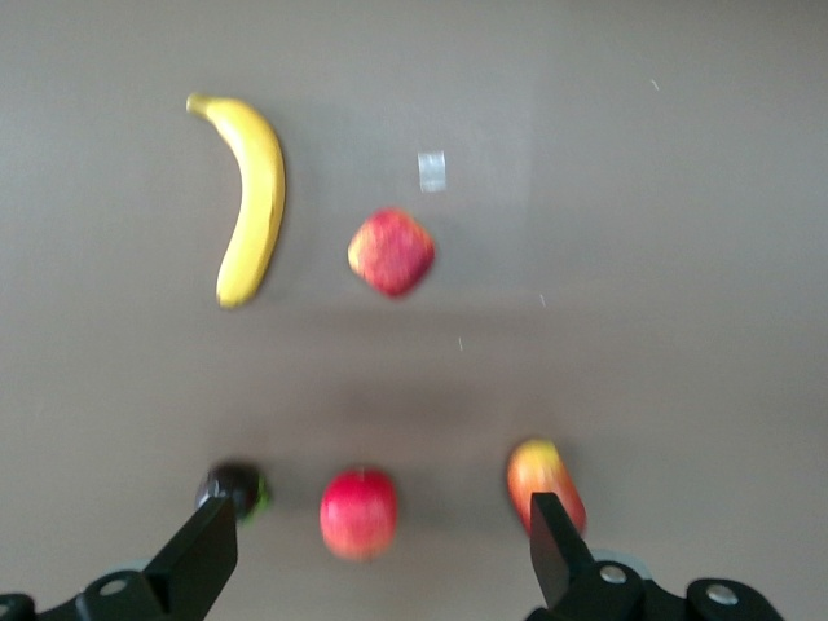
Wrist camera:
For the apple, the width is 0.071m.
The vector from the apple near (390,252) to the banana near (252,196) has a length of 0.132m.
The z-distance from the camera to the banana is 0.439m.
